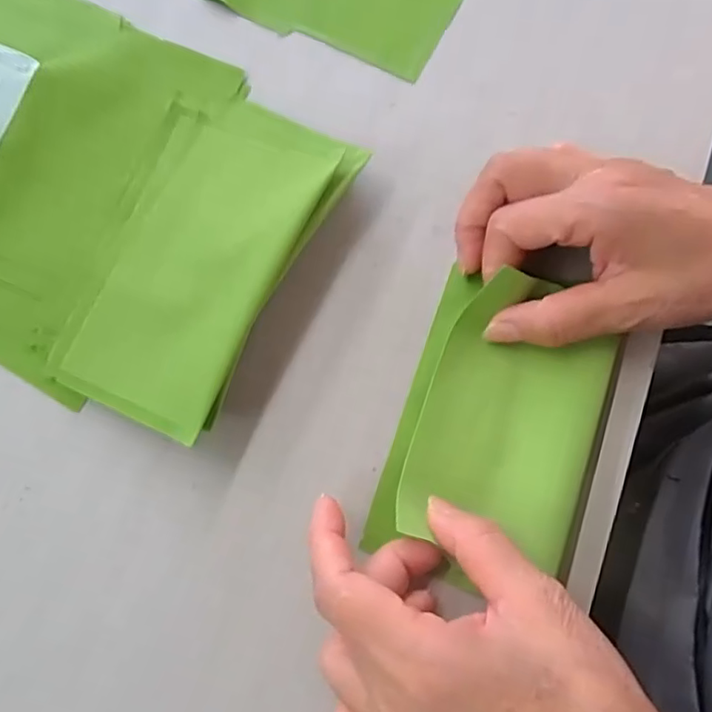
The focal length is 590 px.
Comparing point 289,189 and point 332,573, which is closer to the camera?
point 332,573

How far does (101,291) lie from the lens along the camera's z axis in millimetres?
274

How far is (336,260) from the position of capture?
0.298m

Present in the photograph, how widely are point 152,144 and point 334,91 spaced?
0.099 m

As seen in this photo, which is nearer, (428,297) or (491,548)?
(491,548)

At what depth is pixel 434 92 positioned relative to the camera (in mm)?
319

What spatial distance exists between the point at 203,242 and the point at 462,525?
0.559 feet

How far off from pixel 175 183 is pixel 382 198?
10.3cm

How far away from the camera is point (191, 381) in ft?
0.840

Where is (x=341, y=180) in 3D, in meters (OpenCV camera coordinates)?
(-0.007, -0.082, 0.281)

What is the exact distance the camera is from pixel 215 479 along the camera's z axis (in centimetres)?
26.4

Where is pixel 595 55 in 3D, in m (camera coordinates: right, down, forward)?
(0.134, -0.168, 0.345)

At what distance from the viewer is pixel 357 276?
11.75 inches

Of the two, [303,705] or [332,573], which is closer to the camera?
[332,573]

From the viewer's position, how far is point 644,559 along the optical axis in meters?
0.304

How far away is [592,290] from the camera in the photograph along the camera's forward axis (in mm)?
258

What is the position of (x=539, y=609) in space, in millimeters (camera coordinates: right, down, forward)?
(63, 88, 204)

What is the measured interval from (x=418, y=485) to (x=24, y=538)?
17.6 centimetres

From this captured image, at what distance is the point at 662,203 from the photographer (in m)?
0.241

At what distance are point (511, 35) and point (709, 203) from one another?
155mm

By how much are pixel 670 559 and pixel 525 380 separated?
0.397 feet

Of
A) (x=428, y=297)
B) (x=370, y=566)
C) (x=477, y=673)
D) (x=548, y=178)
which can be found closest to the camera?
(x=477, y=673)

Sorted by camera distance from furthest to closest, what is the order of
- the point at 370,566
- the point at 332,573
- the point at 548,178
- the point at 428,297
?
the point at 428,297 → the point at 548,178 → the point at 370,566 → the point at 332,573
